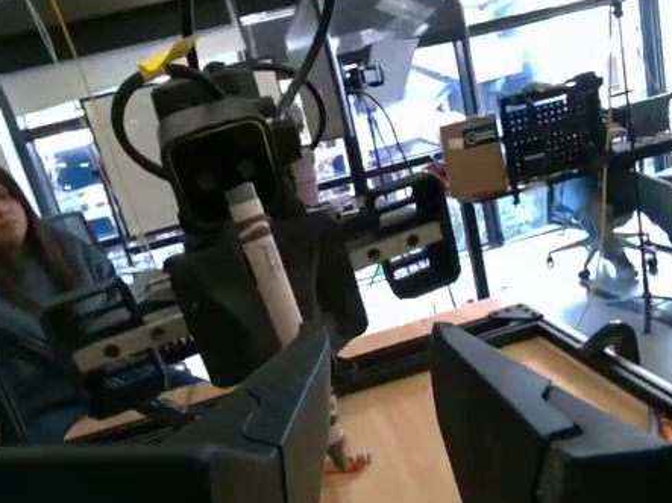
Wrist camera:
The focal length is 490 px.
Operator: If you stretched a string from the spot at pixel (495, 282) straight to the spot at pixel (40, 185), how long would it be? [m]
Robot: 3.04 metres
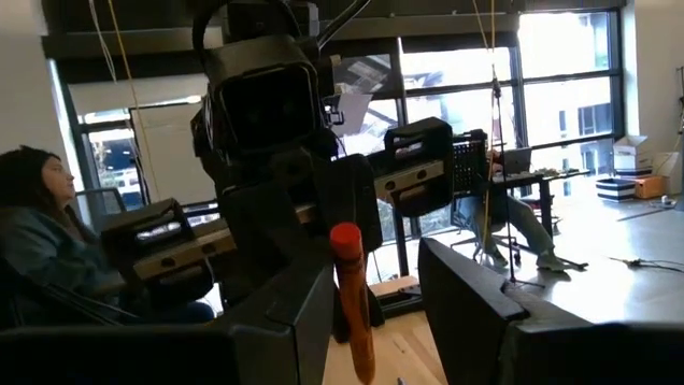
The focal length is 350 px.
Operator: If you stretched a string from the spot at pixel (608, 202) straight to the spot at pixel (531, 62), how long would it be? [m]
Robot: 2.03 metres
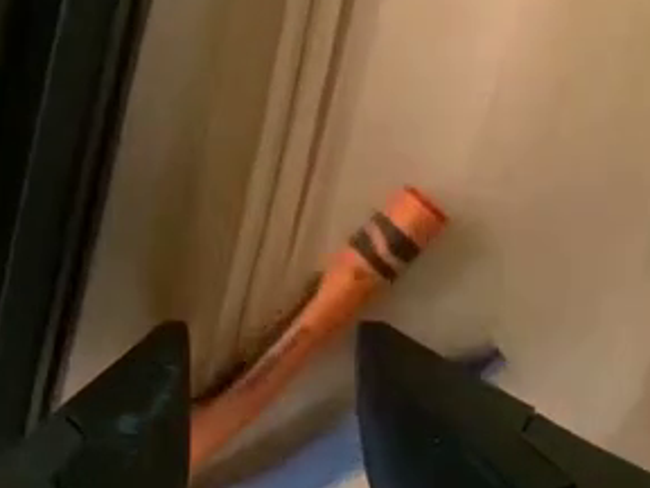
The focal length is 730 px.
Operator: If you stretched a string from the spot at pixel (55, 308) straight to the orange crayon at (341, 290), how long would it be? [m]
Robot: 0.04 metres
